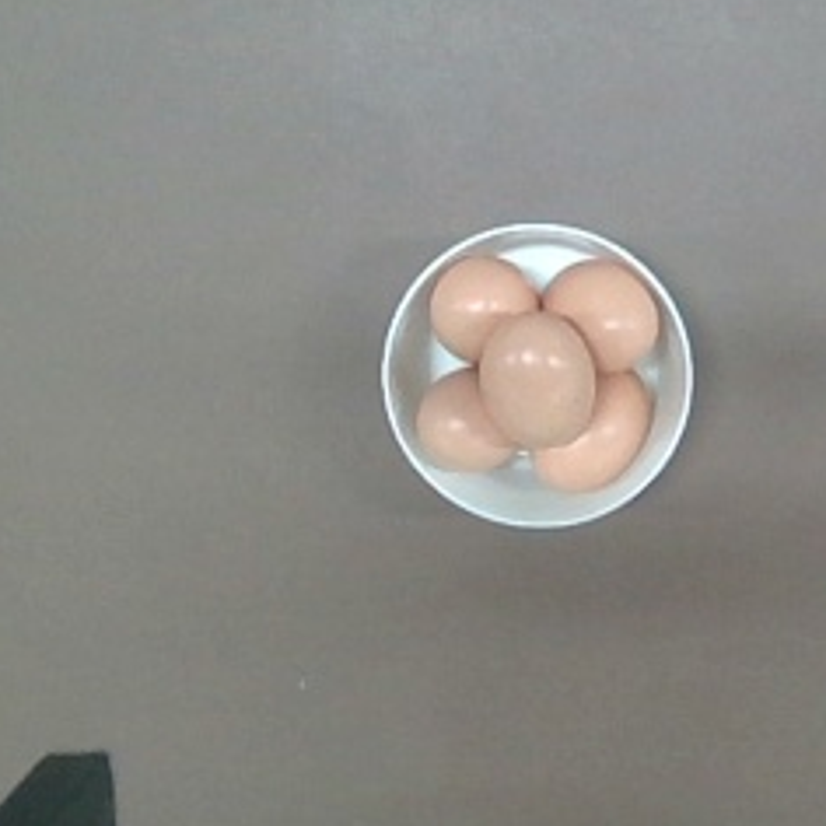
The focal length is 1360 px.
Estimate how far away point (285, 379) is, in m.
0.57
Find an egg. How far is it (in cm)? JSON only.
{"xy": [540, 379], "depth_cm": 50.6}
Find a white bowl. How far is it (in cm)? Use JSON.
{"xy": [509, 495], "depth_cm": 53.2}
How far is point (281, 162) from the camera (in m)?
0.56
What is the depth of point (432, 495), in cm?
57.5
